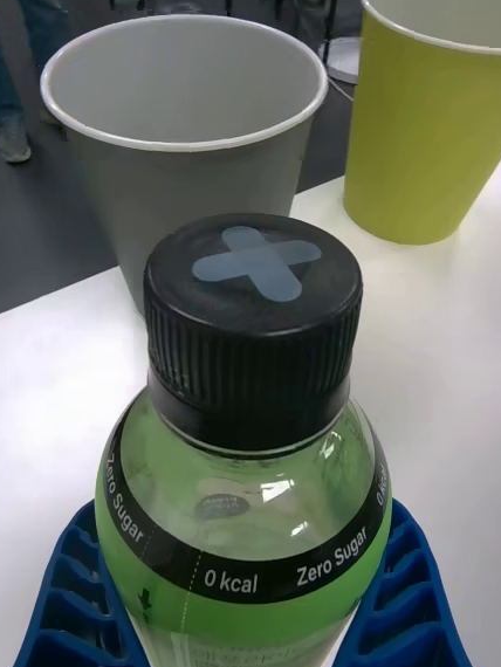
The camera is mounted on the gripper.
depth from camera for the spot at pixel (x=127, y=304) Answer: 20 inches
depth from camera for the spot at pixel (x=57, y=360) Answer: 18 inches
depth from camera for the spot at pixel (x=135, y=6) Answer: 100 inches
